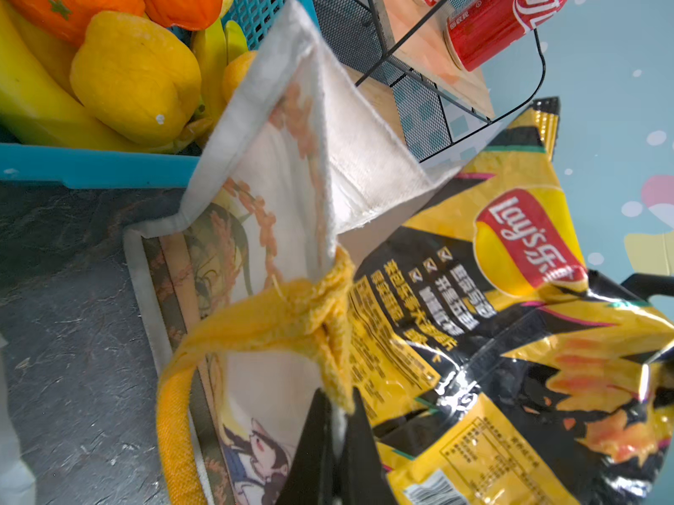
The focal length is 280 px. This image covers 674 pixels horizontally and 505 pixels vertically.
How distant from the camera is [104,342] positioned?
198mm

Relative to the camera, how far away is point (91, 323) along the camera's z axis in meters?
0.196

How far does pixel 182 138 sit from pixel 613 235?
59.9cm

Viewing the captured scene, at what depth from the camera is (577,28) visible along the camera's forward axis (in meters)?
0.414

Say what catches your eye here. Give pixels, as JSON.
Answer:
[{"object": "yellow handle", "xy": [277, 318]}]

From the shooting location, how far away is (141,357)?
0.211m

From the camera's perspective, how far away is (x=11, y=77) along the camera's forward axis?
0.141 meters

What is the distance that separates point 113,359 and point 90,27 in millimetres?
193

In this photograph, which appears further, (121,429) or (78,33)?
(121,429)

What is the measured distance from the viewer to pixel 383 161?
103mm

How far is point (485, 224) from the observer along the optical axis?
0.118m

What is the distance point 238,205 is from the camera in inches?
5.14

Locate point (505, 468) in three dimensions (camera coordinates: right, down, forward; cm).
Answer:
(8.3, 9.9, 14.2)

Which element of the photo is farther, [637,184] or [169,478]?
[637,184]

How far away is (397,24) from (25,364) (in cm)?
35.0

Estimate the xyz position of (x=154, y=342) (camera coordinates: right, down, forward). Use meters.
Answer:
(-0.140, 0.064, 0.217)

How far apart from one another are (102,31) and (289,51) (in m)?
0.148

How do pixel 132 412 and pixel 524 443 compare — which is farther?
pixel 132 412
